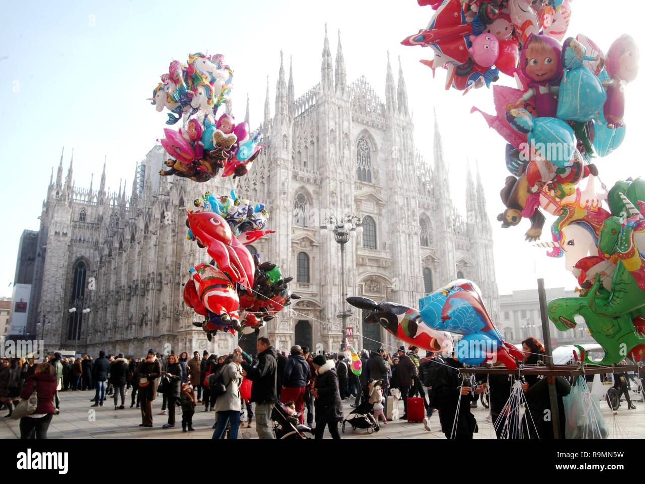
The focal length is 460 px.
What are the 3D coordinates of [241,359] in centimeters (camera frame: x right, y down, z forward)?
(-119, 172, 674)

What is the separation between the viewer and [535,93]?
514cm

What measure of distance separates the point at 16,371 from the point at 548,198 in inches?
469

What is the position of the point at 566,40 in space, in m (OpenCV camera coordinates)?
(2.58, -2.13, 4.89)

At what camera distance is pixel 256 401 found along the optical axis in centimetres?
631

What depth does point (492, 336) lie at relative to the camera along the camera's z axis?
494 centimetres

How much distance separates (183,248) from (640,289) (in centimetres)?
2232

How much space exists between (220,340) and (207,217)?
14953 millimetres

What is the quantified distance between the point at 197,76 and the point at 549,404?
27.7ft

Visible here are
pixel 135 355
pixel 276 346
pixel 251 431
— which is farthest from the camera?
pixel 135 355

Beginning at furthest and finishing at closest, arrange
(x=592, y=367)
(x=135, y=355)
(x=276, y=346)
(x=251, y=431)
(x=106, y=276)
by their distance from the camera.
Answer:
1. (x=106, y=276)
2. (x=135, y=355)
3. (x=276, y=346)
4. (x=251, y=431)
5. (x=592, y=367)

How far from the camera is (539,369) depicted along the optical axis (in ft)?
13.9

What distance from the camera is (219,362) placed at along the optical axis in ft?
31.0

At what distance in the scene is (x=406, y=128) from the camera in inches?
1316

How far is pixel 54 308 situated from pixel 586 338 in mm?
45332

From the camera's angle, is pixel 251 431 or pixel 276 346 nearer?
pixel 251 431

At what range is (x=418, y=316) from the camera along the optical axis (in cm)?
547

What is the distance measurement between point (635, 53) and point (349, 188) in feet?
80.2

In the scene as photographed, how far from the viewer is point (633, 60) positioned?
4.95 meters

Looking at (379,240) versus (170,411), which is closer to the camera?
(170,411)

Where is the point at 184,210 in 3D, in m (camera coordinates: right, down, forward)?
(-7.48, -1.69, 24.92)

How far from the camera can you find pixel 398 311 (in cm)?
560

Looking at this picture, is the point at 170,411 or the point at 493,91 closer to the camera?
the point at 493,91
